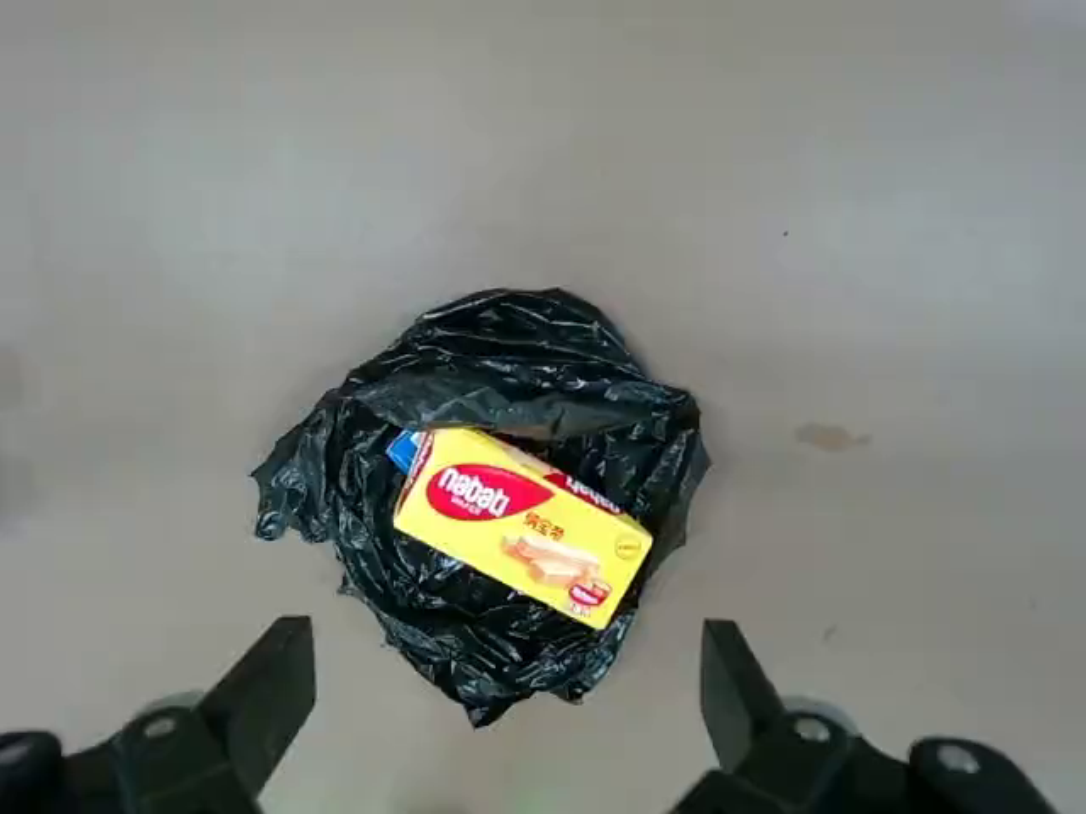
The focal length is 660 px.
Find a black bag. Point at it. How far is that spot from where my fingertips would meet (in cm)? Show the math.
Where the fingertips would meet: pixel (511, 630), depth ≈ 15.6 cm
Black bag: pixel (533, 368), depth ≈ 56.7 cm
Forward = object depth - fingertip depth = 56.7 - 15.6 = 41.1 cm
Right of the fingertips ≈ -0.2 cm
Down from the fingertips ≈ -9.2 cm
Total distance = sqrt(forward^2 + right^2 + down^2) = sqrt(41.1^2 + (-0.2)^2 + (-9.2)^2) = 42.1 cm
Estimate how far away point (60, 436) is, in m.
0.616
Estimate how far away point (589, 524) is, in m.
0.552
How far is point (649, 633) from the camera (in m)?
0.666
